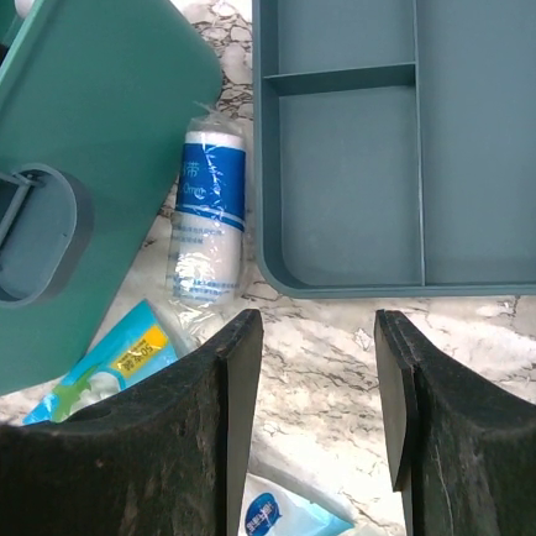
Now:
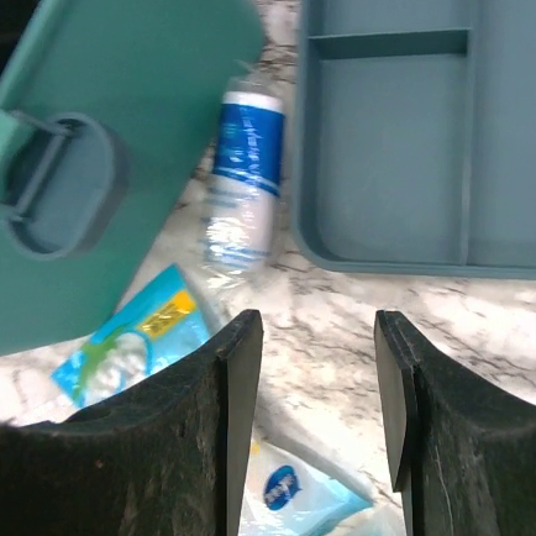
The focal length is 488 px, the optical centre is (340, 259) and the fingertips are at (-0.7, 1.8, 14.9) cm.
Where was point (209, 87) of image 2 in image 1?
[170, 128]
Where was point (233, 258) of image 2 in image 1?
[203, 291]
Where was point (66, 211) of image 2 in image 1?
[32, 258]
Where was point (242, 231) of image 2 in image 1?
[210, 265]
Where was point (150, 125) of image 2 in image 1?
[113, 169]
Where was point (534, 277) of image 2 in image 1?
[491, 292]
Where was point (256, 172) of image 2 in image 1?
[220, 207]
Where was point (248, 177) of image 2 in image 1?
[213, 212]
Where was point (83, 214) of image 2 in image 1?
[49, 259]
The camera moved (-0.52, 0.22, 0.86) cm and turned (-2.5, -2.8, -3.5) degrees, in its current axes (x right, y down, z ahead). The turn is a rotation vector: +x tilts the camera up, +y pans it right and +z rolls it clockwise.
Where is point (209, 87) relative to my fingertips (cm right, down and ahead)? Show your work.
Same point in image 1: (170, 128)
Lens distortion: small
Without the rotation = (170, 128) rotated by (2.5, 2.8, 3.5) degrees = (203, 98)
Disparity in y = 98 − 87 = 11 px
Pixels from centre = 98 − 259 = -161 px
Depth = (focal length × move down − pixels from centre × move ahead) ÷ disparity = (488 × 0.22 − (-161) × 0.86) ÷ 11 = (107.36 − (-138.46)) ÷ 11 = 245.82 ÷ 11 = 22.3 cm
Right of the camera = (x − centre x) × depth ÷ focal length = (209 − 340) × 22.3 ÷ 488 = -6.0 cm
Down from the camera = (y − centre y) × depth ÷ focal length = (87 − 259) × 22.3 ÷ 488 = -7.9 cm
Offset = (right, down, depth) − fingertips = (-6.0, -7.9, 22.3) − (-0.7, 1.8, 14.9) = (-5.3, -9.7, 7.4) cm
If I closed now, would that point be between the fingertips? no
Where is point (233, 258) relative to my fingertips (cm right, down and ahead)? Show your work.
Same point in image 1: (203, 291)
Lens distortion: small
Without the rotation = (203, 291) rotated by (2.5, 2.8, 3.5) degrees = (228, 262)
Disparity in x = 228 − 233 = -5 px, too small to triangulate
Depth by eye ≈ 22.7 cm
Right of the camera = (x − centre x) × depth ÷ focal length = (233 − 340) × 22.7 ÷ 488 = -5.0 cm
Down from the camera = (y − centre y) × depth ÷ focal length = (258 − 259) × 22.7 ÷ 488 = 0.0 cm
Offset = (right, down, depth) − fingertips = (-5.0, 0.0, 22.7) − (-0.7, 1.8, 14.9) = (-4.3, -1.8, 7.8) cm
If I closed now, would that point be between the fingertips? no
